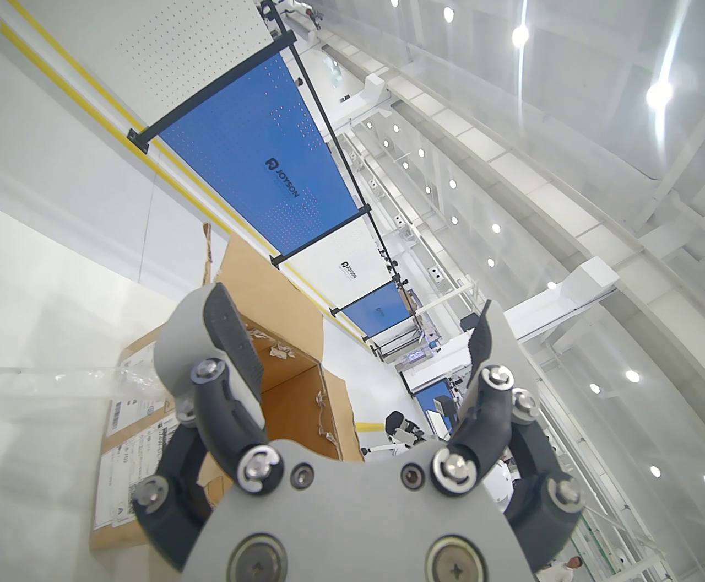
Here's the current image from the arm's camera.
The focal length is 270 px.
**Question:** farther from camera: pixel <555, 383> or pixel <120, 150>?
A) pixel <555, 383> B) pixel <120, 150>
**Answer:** A

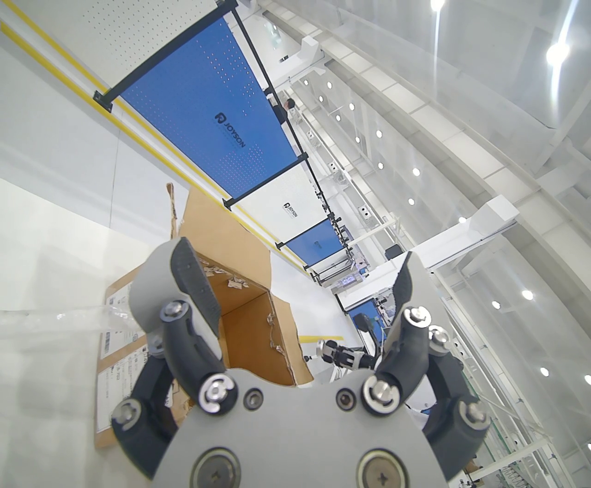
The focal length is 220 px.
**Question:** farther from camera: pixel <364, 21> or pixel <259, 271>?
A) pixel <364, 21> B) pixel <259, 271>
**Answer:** A

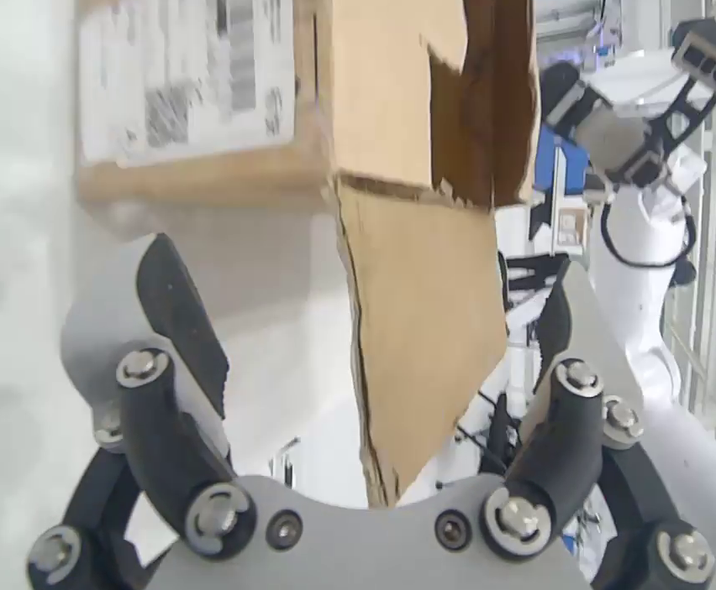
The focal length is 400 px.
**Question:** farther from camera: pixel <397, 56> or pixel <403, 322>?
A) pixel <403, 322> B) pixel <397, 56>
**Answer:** A

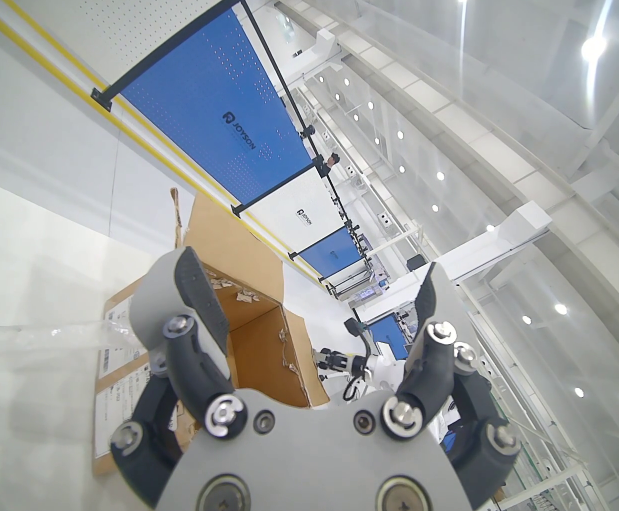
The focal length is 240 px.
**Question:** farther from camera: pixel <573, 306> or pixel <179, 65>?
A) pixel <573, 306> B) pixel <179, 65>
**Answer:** A

